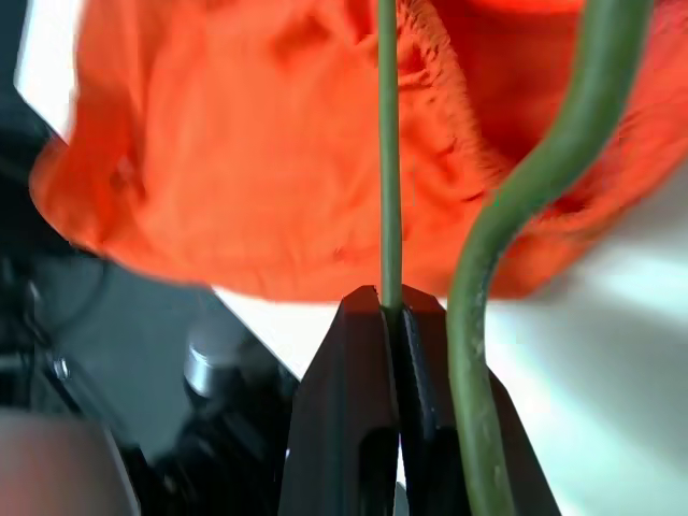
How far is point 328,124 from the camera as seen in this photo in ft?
0.598

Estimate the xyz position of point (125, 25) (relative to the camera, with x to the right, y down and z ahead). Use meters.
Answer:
(-0.130, -0.141, 0.255)

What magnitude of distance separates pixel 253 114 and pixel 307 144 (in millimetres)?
38

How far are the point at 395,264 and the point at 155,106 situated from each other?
0.240m

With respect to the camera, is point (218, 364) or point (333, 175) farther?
point (218, 364)

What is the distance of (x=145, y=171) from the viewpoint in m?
0.272

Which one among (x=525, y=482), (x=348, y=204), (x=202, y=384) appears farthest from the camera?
(x=202, y=384)

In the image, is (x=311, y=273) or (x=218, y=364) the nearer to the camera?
(x=311, y=273)

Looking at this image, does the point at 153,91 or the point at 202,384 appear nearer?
the point at 153,91

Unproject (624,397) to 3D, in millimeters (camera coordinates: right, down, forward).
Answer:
(87, 42, 127)

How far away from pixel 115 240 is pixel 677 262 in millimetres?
290

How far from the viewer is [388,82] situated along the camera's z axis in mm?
84

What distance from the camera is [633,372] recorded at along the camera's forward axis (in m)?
0.125

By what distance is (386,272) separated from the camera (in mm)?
86

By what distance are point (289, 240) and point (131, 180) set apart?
0.148 meters

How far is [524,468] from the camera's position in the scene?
0.055 meters

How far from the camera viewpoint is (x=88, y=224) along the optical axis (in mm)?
276

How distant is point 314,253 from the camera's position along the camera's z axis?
0.190 metres

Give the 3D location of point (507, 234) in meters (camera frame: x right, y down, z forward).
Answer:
(0.022, -0.003, 0.054)

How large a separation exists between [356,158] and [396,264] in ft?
0.329

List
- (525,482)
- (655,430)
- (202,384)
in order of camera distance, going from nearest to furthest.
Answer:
(525,482) → (655,430) → (202,384)

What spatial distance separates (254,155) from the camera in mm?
208

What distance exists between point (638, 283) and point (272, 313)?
0.157m
